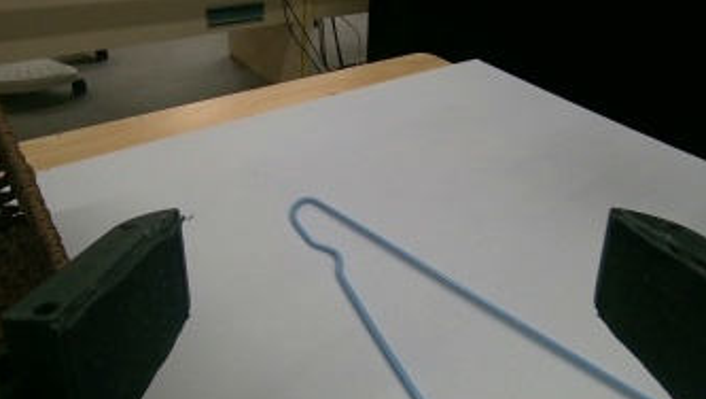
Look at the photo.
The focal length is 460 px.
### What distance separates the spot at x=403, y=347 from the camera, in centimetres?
29.0 cm.

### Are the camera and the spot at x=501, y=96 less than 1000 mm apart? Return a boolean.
True

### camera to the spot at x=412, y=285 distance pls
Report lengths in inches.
13.1 in.

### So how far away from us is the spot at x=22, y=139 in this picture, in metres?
1.413 m.

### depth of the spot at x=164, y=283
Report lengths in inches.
3.3 in.

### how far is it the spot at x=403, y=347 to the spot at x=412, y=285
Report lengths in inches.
2.1 in.

